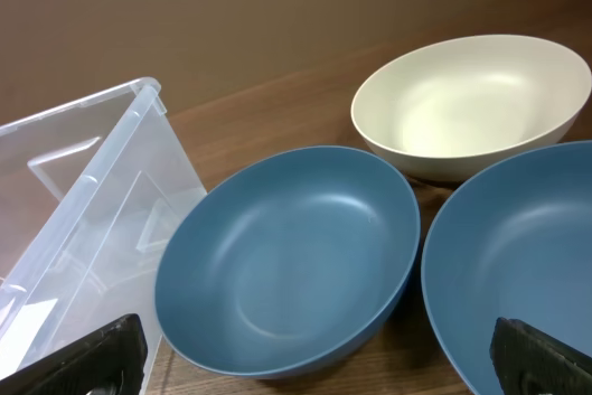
Question: Say whether the dark blue bowl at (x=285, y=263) is less than 40cm from the pincer tips. Format: JSON
Answer: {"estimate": true}

